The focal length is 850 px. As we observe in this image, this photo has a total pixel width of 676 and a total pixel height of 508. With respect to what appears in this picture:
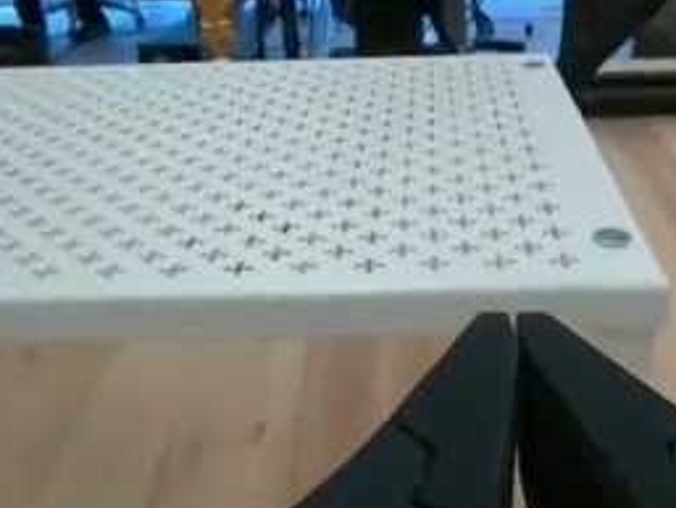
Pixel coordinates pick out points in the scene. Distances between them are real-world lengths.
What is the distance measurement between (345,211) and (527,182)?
0.196 feet

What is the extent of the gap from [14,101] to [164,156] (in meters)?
0.103

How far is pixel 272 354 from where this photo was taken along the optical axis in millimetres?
468

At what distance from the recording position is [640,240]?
22.6cm

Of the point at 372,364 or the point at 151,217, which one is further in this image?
the point at 372,364

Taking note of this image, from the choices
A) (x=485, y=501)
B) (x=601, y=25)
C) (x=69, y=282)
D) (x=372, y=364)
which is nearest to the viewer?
(x=485, y=501)

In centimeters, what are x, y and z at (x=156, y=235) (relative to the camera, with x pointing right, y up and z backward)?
(-5.1, 0.6, -25.1)

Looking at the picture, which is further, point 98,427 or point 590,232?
point 98,427

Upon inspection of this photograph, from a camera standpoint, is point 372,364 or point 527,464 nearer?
point 527,464

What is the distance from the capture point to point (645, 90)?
2.551 feet

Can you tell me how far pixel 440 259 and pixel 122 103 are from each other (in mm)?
199

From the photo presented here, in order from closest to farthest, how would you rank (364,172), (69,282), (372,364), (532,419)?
(532,419)
(69,282)
(364,172)
(372,364)

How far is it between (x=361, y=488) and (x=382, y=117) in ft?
0.926

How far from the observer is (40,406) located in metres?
0.443

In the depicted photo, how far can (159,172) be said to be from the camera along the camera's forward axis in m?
0.297

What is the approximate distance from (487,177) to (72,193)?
13.3 centimetres

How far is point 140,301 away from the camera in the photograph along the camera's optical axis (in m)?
0.219

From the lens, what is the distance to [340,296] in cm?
21.5

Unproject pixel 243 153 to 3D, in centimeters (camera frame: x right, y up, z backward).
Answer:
(-3.3, 3.6, -30.9)

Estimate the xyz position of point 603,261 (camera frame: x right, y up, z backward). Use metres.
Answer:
(0.070, -0.002, -0.217)

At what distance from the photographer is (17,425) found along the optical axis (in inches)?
16.94

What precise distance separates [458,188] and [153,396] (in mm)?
236

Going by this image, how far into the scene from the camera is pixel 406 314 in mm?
215
